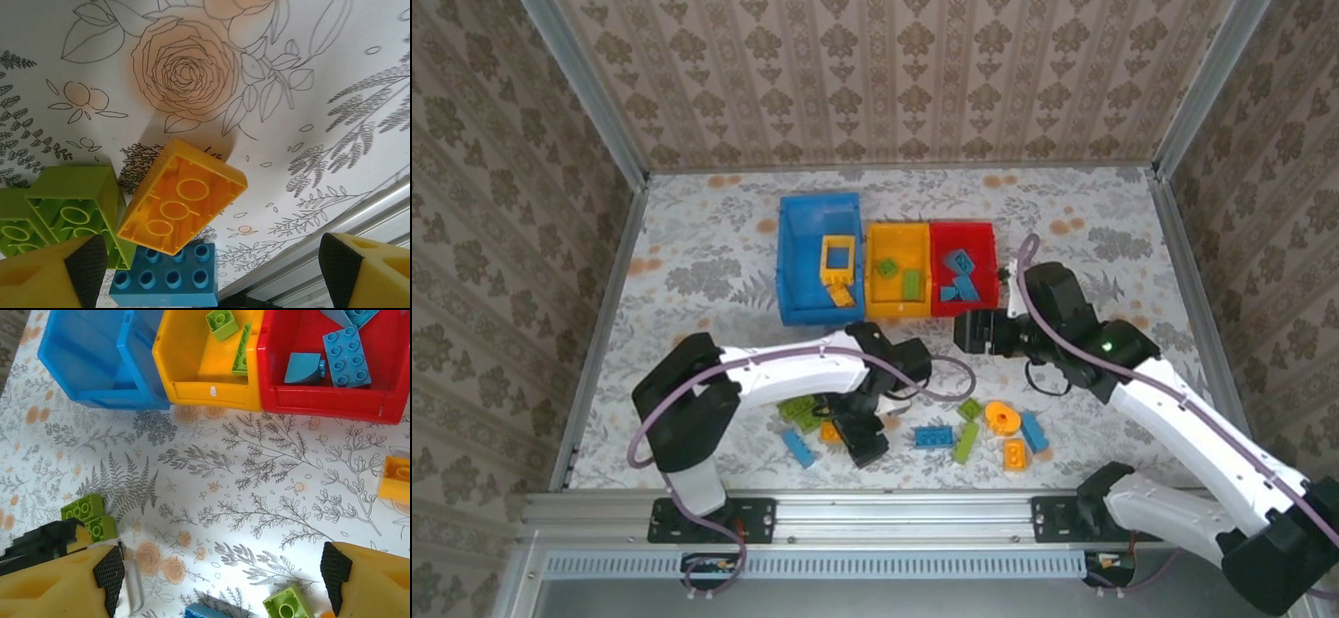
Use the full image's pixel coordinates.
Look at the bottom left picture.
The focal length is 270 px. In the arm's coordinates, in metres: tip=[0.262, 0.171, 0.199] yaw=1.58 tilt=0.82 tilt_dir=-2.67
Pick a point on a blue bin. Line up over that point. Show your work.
Blue bin: pixel (102, 354)
Spot straight below the gripper: (304, 537)
Gap right in the image ≈ -0.257 m
Gap up in the image ≈ 0.263 m
Image right, in the arm's axes = (cos(yaw), sin(yaw)) = (cos(1.58), sin(1.58)) = (-0.009, 1.000)
Image up, in the arm's axes = (-sin(yaw), cos(yaw)) = (-1.000, -0.009)
Move = gap right × image right + gap up × image up = -0.257 × (-0.009, 1.000) + 0.263 × (-1.000, -0.009) = (-0.261, -0.259) m
New position = tip + move = (0.262, 0.171) + (-0.261, -0.259) = (0.001, -0.088) m
Distance to move = √((-0.261)² + (-0.259)²) = 0.368 m
Lined up before the move (within 0.02 m)? 0.368 ≥ 0.02, so no
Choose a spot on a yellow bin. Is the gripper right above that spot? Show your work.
Yellow bin: pixel (209, 393)
Spot straight below the gripper: (304, 537)
Gap right in the image ≈ -0.079 m
Gap up in the image ≈ 0.153 m
Image right, in the arm's axes = (cos(yaw), sin(yaw)) = (cos(1.58), sin(1.58)) = (-0.009, 1.000)
Image up, in the arm's axes = (-sin(yaw), cos(yaw)) = (-1.000, -0.009)
Move = gap right × image right + gap up × image up = -0.079 × (-0.009, 1.000) + 0.153 × (-1.000, -0.009) = (-0.152, -0.080) m
New position = tip + move = (0.262, 0.171) + (-0.152, -0.080) = (0.110, 0.091) m
Distance to move = √((-0.152)² + (-0.080)²) = 0.172 m
Lined up (within 0.02 m)? 0.172 ≥ 0.02, so no
